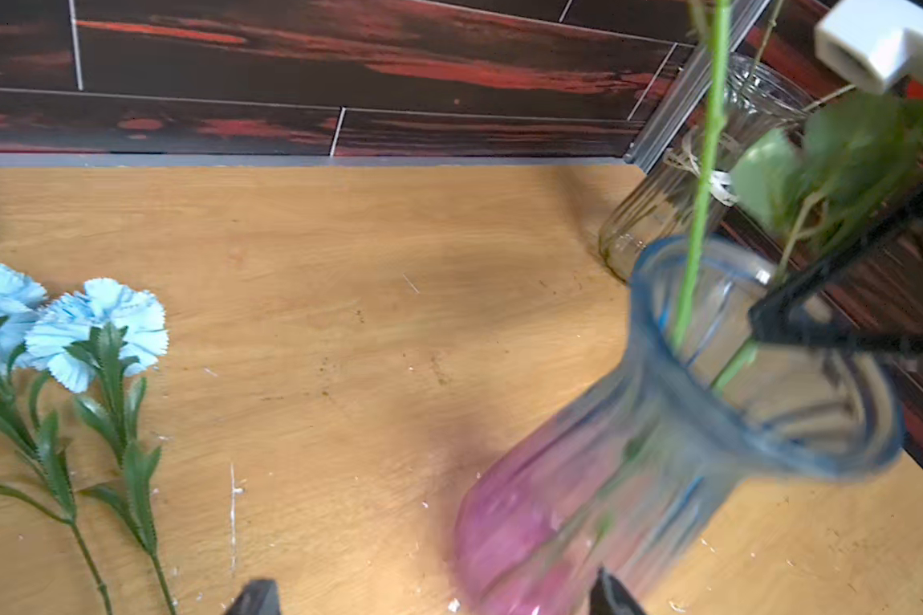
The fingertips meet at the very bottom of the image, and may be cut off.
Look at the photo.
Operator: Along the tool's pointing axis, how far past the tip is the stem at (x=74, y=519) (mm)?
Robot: It's 134 millimeters.
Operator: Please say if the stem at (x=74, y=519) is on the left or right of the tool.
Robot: Hmm, left.
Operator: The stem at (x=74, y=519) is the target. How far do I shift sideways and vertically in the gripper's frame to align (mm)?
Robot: Move the gripper 177 millimeters left and 130 millimeters down.
